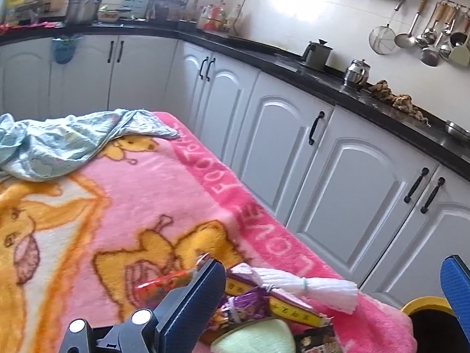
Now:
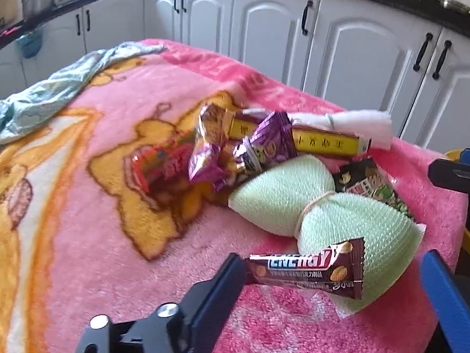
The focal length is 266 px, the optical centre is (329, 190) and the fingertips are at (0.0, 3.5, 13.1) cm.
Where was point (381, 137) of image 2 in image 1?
[346, 304]
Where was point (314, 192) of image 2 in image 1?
out of view
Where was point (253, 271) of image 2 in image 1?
out of view
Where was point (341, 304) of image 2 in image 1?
out of view
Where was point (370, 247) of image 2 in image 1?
out of view
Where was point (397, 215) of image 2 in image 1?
out of view
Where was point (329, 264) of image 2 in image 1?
out of view
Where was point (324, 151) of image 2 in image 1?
[293, 319]
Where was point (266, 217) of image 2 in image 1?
out of view
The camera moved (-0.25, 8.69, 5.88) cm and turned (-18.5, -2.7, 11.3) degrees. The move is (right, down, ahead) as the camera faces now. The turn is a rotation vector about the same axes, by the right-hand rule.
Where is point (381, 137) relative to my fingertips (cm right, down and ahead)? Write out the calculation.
In image 1: (346, 304)
Lens distortion: too large to triangulate
Depth by eye ≈ 27.9 cm
Right of the camera ≈ 5.6 cm
Down from the camera ≈ -5.6 cm
From the fingertips = (right, down, depth) − fingertips = (5.6, -5.6, 27.9) − (0.0, 3.5, 13.1) = (5.6, -9.1, 14.8) cm
Between the fingers? no
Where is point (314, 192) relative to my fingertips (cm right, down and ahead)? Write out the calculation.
In image 1: out of view, so can't triangulate
Depth by eye ≈ 19.0 cm
Right of the camera = (x − centre x) × depth / focal length = (314 − 329) × 19.0 / 266 = -1.1 cm
Down from the camera = (y − centre y) × depth / focal length = (192 − 190) × 19.0 / 266 = 0.1 cm
From the fingertips = (right, down, depth) − fingertips = (-1.1, 0.1, 19.0) − (0.0, 3.5, 13.1) = (-1.1, -3.4, 5.9) cm
Between the fingers? no
